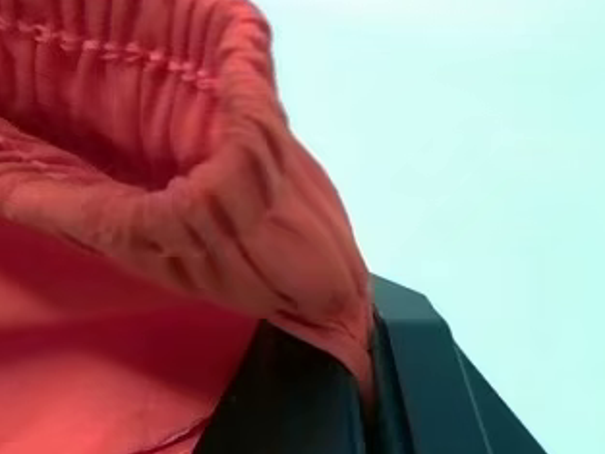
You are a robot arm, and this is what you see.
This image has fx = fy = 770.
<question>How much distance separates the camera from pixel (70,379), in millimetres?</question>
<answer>About 96 millimetres</answer>
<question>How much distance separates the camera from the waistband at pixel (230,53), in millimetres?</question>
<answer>About 68 millimetres</answer>
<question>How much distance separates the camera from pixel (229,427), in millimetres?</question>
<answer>About 64 millimetres</answer>
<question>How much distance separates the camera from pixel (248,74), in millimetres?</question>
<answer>About 68 millimetres</answer>
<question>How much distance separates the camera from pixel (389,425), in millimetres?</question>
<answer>About 66 millimetres</answer>
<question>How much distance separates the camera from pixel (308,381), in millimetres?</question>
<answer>About 67 millimetres</answer>
